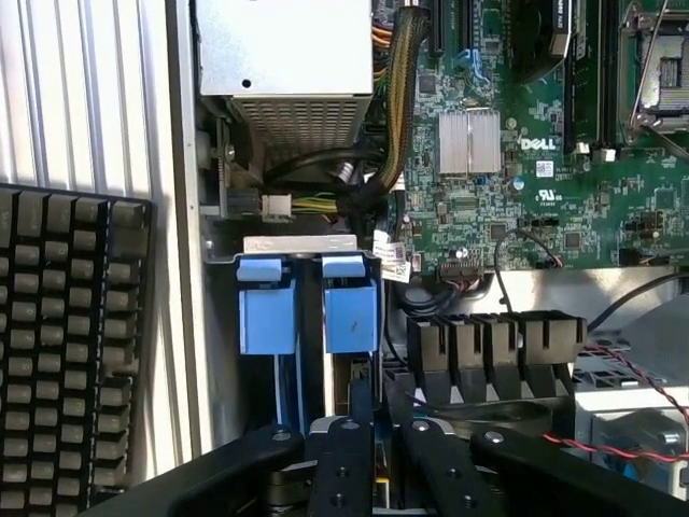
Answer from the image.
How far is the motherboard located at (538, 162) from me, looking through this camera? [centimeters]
31.1 centimeters.
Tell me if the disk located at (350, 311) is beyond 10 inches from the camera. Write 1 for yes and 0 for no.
0
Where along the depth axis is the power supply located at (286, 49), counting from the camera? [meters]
0.152 meters.
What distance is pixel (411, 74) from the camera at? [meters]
0.221 meters.
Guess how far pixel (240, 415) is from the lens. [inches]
8.7 inches.
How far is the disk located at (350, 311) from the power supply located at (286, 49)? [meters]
0.101 meters.
